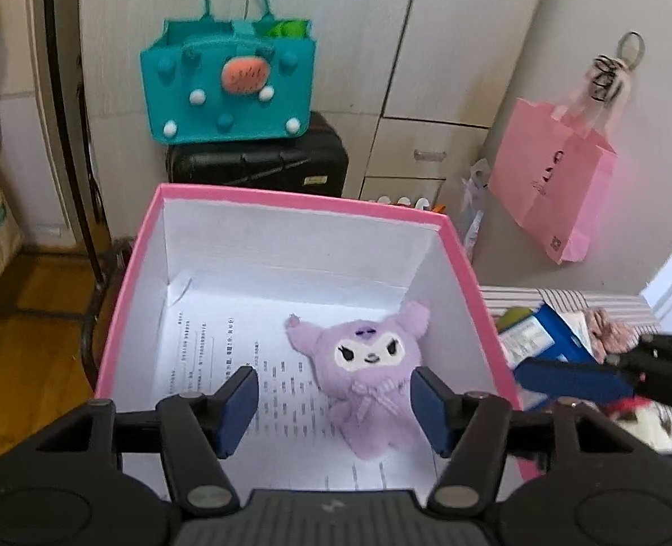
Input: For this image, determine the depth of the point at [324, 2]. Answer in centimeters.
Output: Around 75.8 centimeters.
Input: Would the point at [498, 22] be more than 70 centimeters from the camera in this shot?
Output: yes
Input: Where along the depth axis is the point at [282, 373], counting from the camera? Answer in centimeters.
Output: That's 30.7 centimeters.
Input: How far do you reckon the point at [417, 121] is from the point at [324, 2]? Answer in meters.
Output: I'd say 0.411 meters.
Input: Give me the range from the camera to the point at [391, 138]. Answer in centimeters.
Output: It's 106.8 centimeters away.
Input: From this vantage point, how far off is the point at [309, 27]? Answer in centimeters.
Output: Around 71.7 centimeters.
